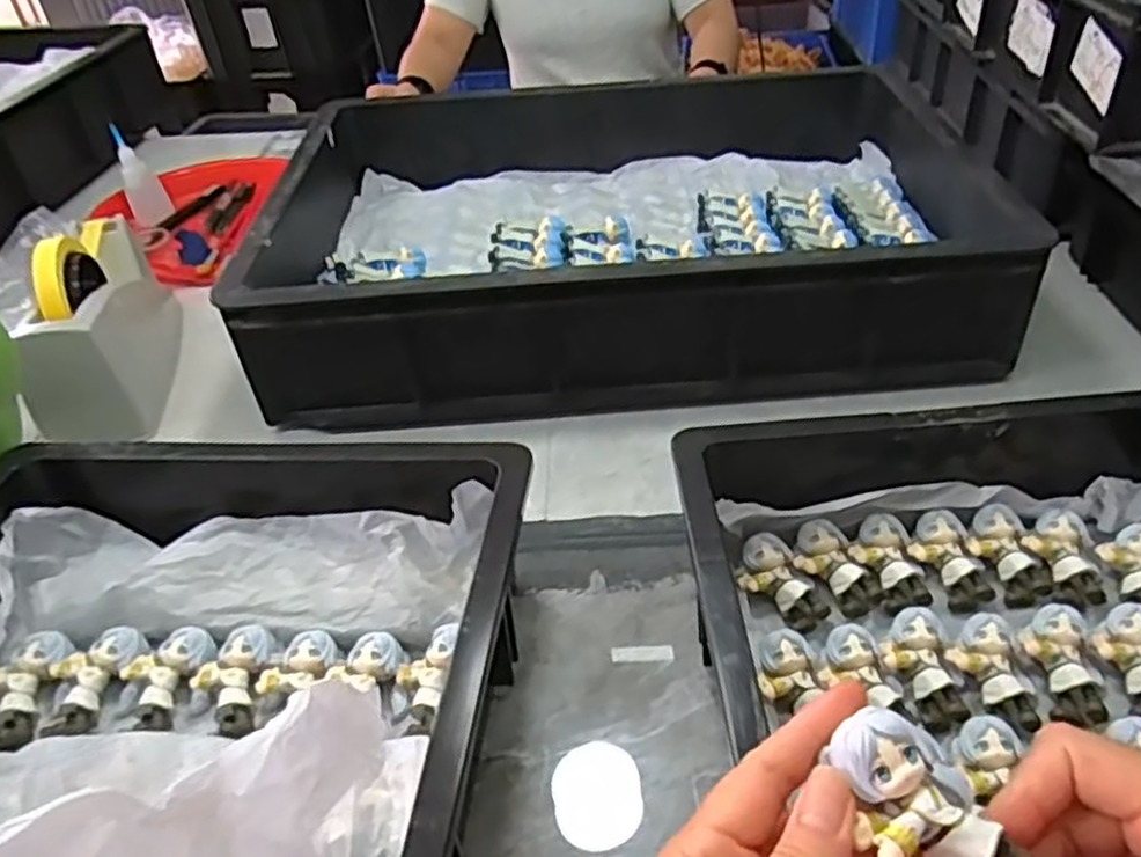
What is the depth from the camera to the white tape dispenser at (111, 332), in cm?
67.9
